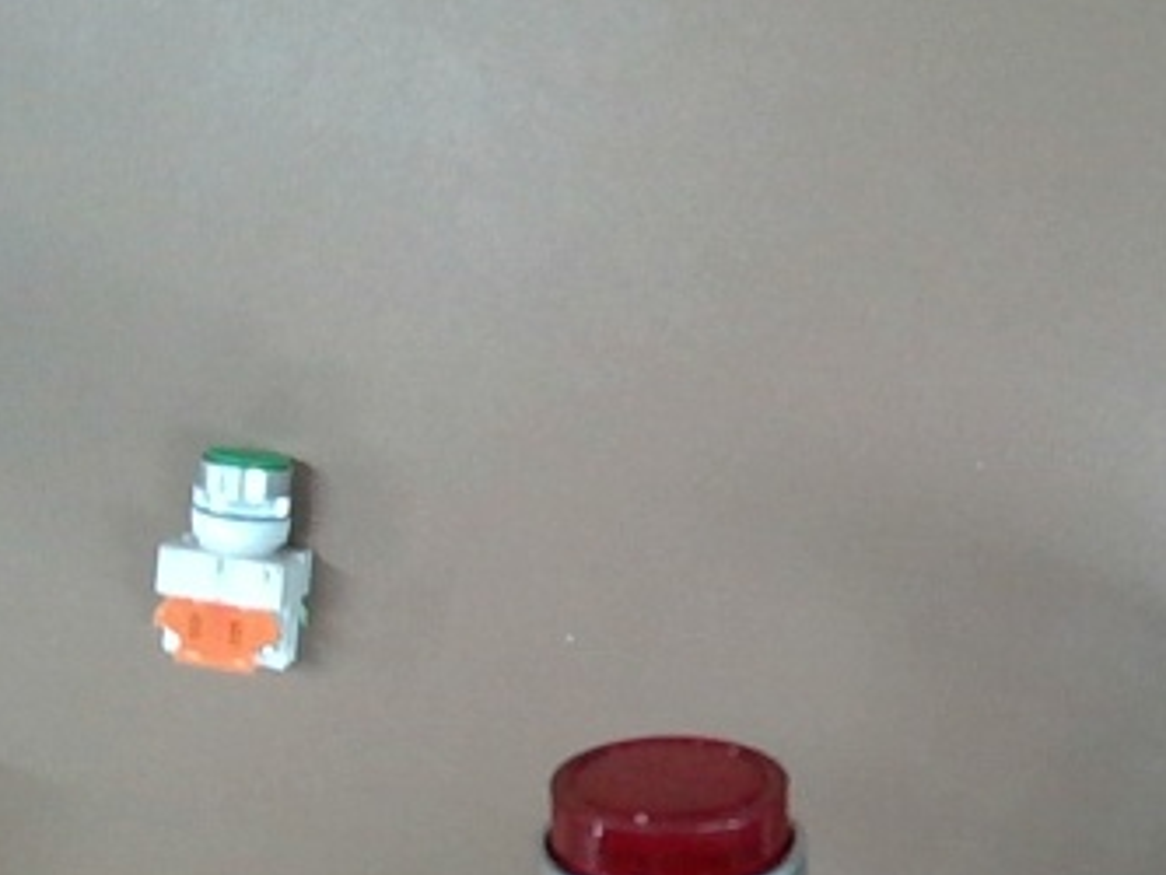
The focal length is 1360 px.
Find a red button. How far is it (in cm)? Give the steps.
Location: (649, 813)
Edges: (554, 815), (789, 815)
Apparent size = 789 − 554 = 235 px
Actual size ≈ 2.2 cm
Distance from the camera = focal length × actual size ÷ apparent size = 1360 × 2.2 ÷ 235 = 12.7 cm
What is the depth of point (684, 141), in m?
0.394
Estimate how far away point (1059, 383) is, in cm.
41.3
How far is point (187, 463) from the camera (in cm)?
41.4
